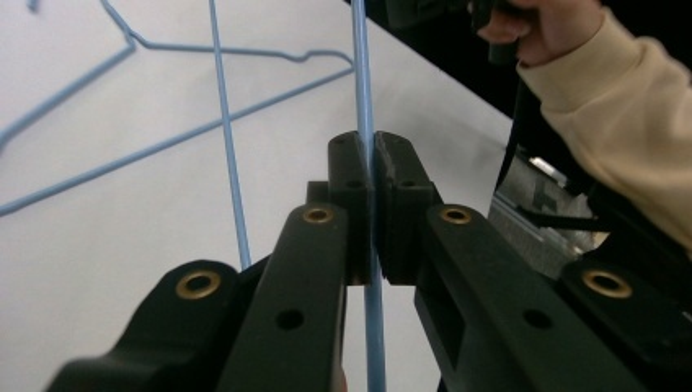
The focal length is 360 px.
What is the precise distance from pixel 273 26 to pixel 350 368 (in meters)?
0.352

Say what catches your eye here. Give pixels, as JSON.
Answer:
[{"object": "wire", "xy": [364, 74]}]

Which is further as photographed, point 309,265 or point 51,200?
point 51,200

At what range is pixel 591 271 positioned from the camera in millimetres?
65

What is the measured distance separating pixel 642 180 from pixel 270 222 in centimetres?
33.6

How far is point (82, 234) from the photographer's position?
0.721ft

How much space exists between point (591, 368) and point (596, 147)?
0.357 meters

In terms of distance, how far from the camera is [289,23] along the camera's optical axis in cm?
40.8

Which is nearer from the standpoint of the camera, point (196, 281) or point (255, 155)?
point (196, 281)

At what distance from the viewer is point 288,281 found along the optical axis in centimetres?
6.1

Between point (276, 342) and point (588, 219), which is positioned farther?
point (588, 219)

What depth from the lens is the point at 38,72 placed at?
0.261 metres

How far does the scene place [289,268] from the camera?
6.4 centimetres

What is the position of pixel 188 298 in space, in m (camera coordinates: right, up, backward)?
(-0.027, -0.017, -0.059)

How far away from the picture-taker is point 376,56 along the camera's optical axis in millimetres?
442

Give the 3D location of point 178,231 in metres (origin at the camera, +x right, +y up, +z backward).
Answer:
(-0.116, -0.024, -0.244)

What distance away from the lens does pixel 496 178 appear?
0.410 metres

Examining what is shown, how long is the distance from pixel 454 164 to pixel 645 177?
0.560 feet
